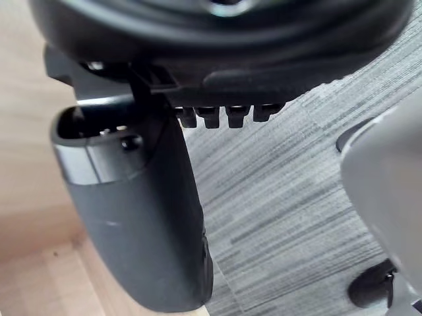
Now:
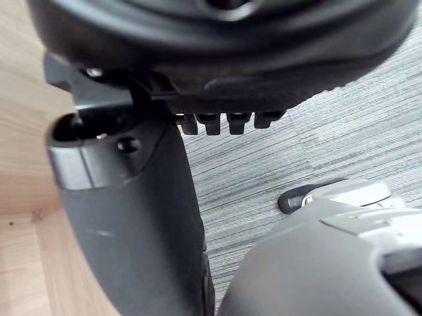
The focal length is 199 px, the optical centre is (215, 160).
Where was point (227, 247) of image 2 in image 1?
[256, 228]
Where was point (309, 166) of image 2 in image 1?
[318, 127]
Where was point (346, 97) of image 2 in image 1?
hidden
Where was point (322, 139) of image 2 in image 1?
[324, 97]
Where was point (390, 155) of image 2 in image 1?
[400, 92]
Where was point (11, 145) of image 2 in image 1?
[30, 183]
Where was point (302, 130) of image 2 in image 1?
hidden
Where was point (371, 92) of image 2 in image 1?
hidden
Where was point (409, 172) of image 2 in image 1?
out of view
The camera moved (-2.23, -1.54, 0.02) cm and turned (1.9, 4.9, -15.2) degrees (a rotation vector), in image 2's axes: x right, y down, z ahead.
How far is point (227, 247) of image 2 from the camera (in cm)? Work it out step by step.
Same point in image 1: (256, 228)
Lens distortion: small
Corrected for the turn = (256, 228) rotated by (-1.9, -4.9, 15.2) degrees = (219, 241)
Disparity in x = 219 - 227 = -8 px, too small to triangulate
Depth by eye: about 55.7 cm
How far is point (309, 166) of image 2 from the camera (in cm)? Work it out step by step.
Same point in image 1: (318, 127)
Lens distortion: small
Corrected for the turn = (318, 127) rotated by (-1.9, -4.9, 15.2) degrees = (301, 160)
Disparity in x = 301 - 309 = -8 px, too small to triangulate
Depth by eye: about 52.0 cm
